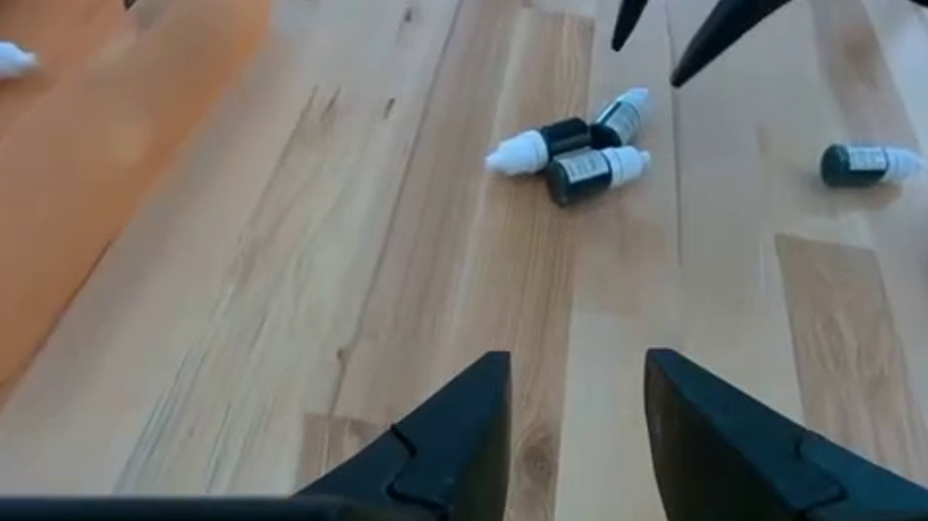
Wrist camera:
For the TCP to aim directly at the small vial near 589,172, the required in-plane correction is 1.6 cm right and 0.3 cm up.
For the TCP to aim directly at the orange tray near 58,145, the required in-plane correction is 15.7 cm left and 2.5 cm up.
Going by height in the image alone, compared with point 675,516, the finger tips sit higher.
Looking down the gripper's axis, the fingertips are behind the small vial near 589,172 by 16.9 cm.
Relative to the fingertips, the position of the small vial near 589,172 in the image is higher.
